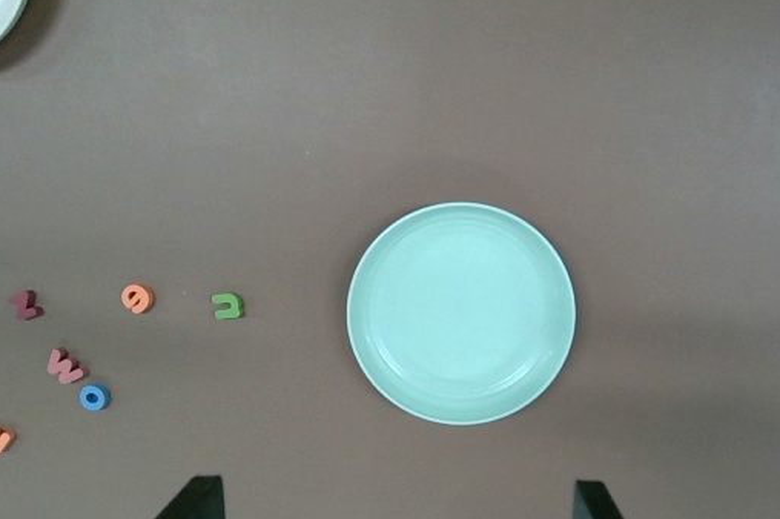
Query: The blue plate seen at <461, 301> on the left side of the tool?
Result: no
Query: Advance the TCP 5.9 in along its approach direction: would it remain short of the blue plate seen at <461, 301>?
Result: yes
